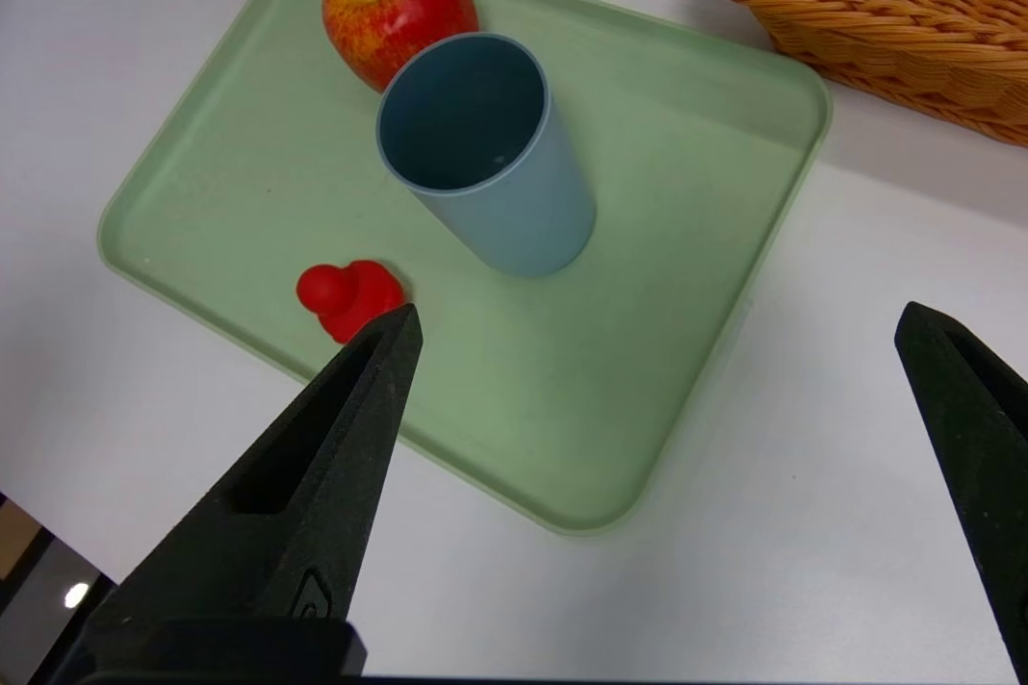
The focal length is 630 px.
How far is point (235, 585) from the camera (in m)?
0.062
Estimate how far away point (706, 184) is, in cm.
32.8
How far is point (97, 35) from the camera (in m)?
0.452
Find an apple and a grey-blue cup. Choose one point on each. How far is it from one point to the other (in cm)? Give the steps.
Apple: pixel (381, 30), depth ≈ 31.4 cm
Grey-blue cup: pixel (471, 136), depth ≈ 29.3 cm
Offset in the image plane ≈ 7.9 cm
Depth offset = 31.4 - 29.3 = 2.1 cm
Straight-line distance = √(offset in the image plane² + depth offset²) = √(7.9² + 2.1²) = 8.2 cm
